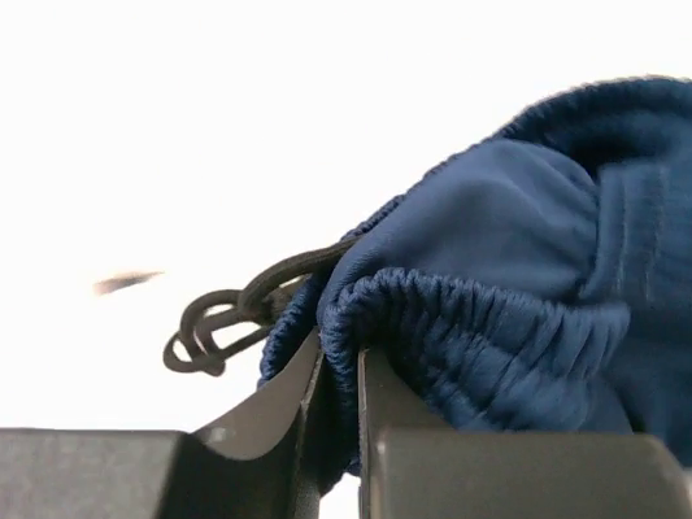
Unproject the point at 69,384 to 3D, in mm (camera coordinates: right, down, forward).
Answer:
(-478, 217, 887)

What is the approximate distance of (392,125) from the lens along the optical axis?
1.531 feet

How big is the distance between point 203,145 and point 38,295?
53.2cm

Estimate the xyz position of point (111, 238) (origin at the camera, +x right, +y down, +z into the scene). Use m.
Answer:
(-0.367, -0.033, 0.810)

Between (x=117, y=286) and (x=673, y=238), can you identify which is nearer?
(x=673, y=238)

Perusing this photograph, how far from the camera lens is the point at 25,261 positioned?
2.844 ft

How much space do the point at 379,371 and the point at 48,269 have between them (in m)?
0.955

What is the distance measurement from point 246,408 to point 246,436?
0.016 m

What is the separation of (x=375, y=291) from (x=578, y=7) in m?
0.324

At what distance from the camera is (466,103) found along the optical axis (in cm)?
42.5

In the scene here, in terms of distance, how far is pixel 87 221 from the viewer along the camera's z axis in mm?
772

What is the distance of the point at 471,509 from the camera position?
30 mm

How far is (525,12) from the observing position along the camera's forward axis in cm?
35.3

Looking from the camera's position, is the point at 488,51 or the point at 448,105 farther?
the point at 448,105

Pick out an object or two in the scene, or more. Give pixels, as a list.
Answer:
- black drawstring (231, 314)

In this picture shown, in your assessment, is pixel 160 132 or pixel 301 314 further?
pixel 160 132

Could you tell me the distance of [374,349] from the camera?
0.120 meters

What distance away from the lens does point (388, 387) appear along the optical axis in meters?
0.096
